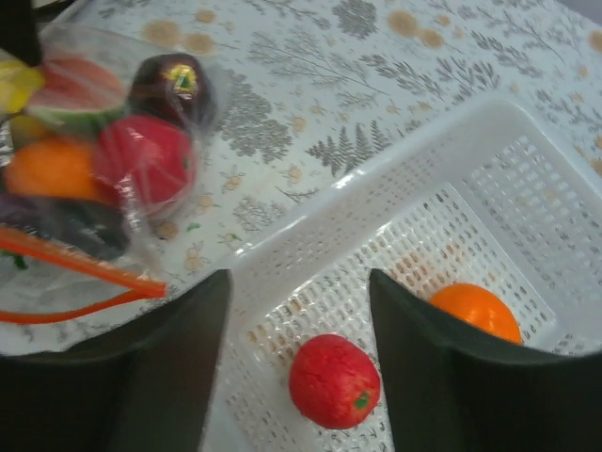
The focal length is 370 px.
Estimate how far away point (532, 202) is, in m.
0.345
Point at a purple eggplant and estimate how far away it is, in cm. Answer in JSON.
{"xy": [88, 226], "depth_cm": 24.0}
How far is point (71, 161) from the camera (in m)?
0.269
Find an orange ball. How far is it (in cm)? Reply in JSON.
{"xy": [471, 303], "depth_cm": 31.0}
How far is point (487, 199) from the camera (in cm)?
37.7
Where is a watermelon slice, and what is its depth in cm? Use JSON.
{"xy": [80, 99], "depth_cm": 27.5}
